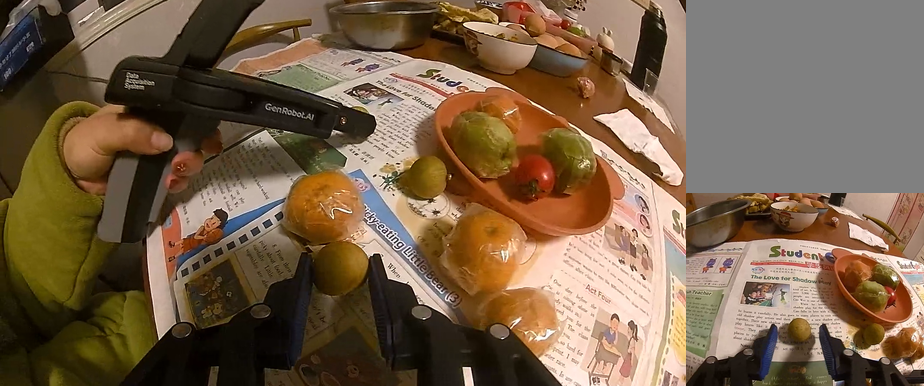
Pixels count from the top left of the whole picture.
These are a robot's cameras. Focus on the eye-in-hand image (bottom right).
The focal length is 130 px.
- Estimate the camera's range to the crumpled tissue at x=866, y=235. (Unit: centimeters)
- Its depth is about 38.9 cm.
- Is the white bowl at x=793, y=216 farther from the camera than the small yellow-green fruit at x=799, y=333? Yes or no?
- yes
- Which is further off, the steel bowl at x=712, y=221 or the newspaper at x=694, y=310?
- It's the steel bowl.
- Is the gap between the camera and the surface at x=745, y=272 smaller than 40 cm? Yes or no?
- yes
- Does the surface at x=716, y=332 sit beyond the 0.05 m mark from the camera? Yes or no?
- yes
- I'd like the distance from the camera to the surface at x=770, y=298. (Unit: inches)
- Approximately 5.9 in.
